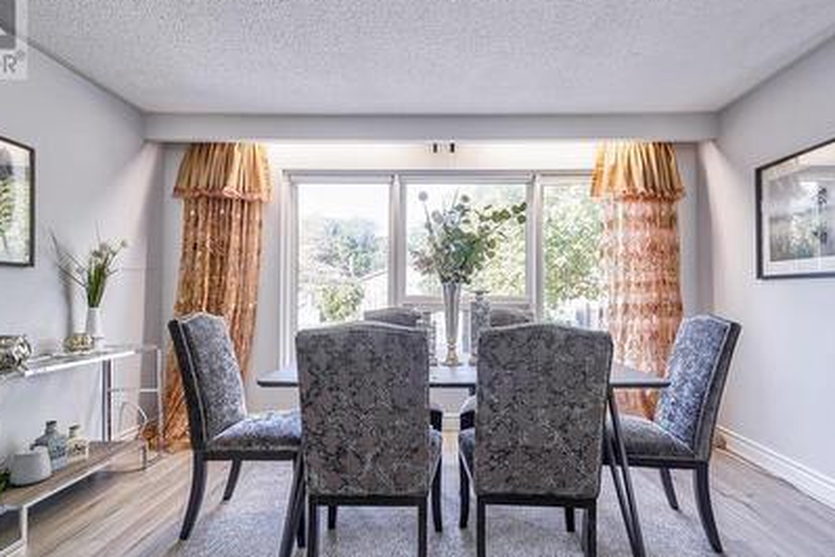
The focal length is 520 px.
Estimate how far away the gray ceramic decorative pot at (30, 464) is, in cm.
242.2
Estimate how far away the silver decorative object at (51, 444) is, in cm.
262.2
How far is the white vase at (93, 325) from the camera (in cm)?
294.4
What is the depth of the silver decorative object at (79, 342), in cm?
282.8
